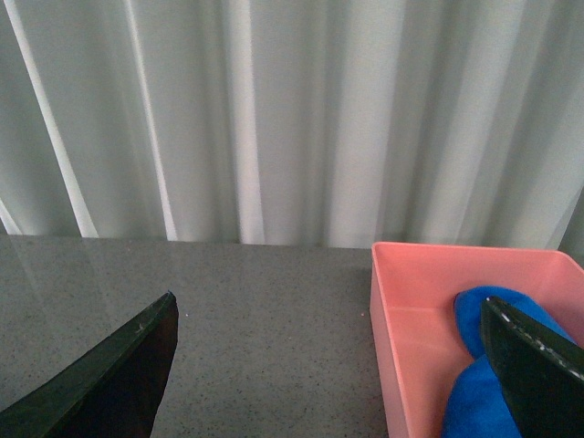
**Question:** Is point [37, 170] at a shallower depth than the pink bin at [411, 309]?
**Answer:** No.

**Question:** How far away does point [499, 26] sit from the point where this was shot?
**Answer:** Approx. 45.5 centimeters.

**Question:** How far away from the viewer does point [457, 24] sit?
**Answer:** Approx. 48.7 centimeters.

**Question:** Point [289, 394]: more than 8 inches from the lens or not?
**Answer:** Yes.

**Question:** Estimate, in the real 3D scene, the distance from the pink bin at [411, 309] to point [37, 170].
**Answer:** Approx. 65.7 centimeters.

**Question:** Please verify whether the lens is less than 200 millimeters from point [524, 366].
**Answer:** Yes.

